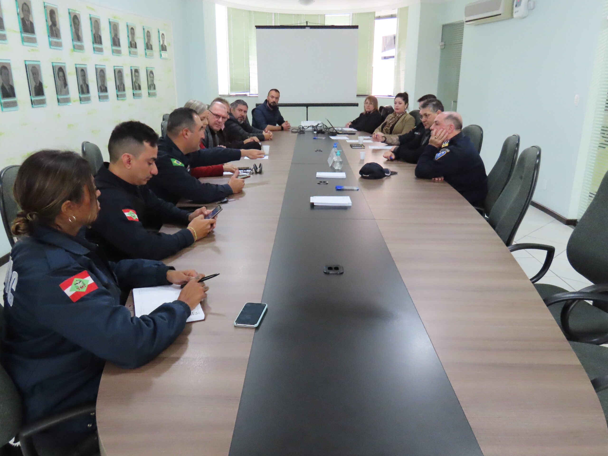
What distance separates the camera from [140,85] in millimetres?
5547

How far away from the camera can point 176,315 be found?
118 centimetres

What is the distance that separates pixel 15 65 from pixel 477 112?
5.50 meters

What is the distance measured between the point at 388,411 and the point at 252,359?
36 centimetres

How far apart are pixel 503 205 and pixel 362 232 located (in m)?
0.90

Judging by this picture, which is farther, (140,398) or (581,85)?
(581,85)

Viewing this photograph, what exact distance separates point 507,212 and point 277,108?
193 inches

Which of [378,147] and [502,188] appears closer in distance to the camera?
[502,188]

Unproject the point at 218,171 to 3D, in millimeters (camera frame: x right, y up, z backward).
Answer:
(-646, 424, -3260)

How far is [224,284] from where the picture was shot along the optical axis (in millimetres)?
1509

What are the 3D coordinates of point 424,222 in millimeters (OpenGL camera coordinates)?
(622, 29, -2223)

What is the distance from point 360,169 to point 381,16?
21.2 ft

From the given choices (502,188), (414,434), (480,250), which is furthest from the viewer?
(502,188)

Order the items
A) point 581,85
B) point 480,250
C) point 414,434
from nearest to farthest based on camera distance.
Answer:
point 414,434
point 480,250
point 581,85

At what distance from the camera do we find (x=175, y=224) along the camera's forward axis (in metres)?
2.22

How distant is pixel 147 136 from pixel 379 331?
4.35 feet

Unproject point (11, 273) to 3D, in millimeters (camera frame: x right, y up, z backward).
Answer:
(-727, -112, -1075)

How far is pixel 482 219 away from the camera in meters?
2.24

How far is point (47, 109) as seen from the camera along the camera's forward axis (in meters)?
3.63

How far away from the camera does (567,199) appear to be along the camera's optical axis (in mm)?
4266

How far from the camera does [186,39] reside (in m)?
7.33

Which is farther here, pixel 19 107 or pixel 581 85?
pixel 581 85

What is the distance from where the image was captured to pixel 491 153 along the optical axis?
19.3ft
